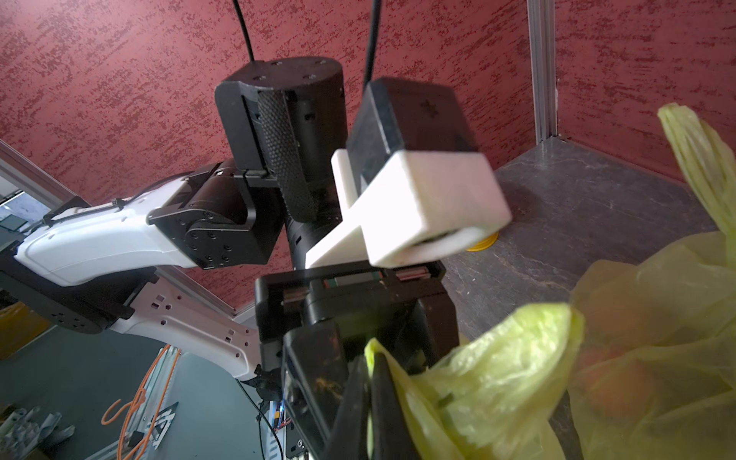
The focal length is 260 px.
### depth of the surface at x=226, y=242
184 mm

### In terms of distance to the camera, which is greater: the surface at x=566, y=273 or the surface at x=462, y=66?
the surface at x=462, y=66

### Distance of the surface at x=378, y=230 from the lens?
70 mm

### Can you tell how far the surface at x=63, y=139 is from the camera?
479 mm

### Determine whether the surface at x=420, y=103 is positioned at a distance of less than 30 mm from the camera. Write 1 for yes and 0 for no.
0

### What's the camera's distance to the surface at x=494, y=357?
82 mm

